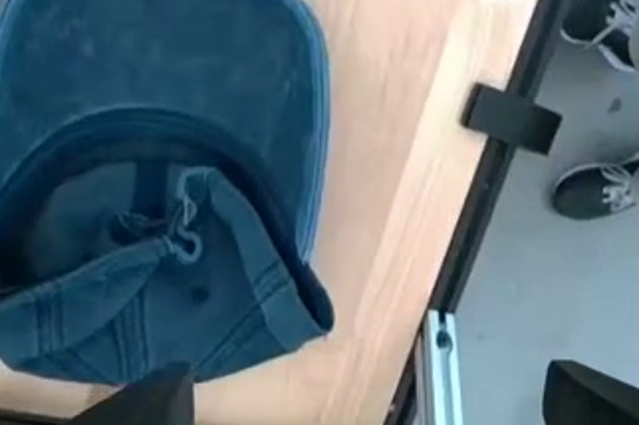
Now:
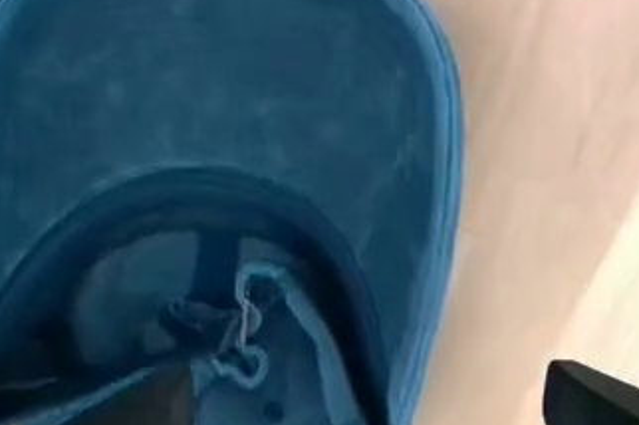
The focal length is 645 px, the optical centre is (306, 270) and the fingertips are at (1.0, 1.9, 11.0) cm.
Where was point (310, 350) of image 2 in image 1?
[228, 240]
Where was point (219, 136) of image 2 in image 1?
[158, 84]
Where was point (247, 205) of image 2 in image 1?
[174, 139]
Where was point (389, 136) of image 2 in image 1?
[279, 76]
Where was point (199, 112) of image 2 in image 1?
[144, 67]
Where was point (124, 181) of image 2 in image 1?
[89, 116]
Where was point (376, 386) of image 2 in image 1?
[285, 241]
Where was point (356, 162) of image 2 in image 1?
[256, 98]
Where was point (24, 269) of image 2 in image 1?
[15, 178]
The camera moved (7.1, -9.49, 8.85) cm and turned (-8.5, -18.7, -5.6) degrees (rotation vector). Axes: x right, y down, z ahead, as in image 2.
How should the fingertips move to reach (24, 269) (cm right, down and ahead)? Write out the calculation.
Same point in image 1: (15, 178)
Lens distortion: small
Corrected for the turn = (15, 178) rotated by (8.5, 18.7, 5.6) degrees = (252, 72)
Parallax in x = 252 - 24 = 228 px
Pixels from centre = 252 - 306 = -54 px
Depth = (focal length * move right - pixels from centre * move ahead) / parallax = (645 * 7.1 - (-54) * 8.85) / 228 = (4579.5 - (-477.9)) / 228 = 5057.4 / 228 = 22.2 cm
Right of the camera = (x - centre x) * depth / focal length = (24 - 306) * 22.2 / 645 = -9.7 cm
Down from the camera = (y - centre y) * depth / focal length = (269 - 270) * 22.2 / 645 = 0.0 cm
From the fingertips = (right, down, depth) - fingertips = (-9.7, 0.0, 22.2) - (1.0, 1.9, 11.0) = (-10.7, -1.9, 11.2) cm
Between the fingers? no
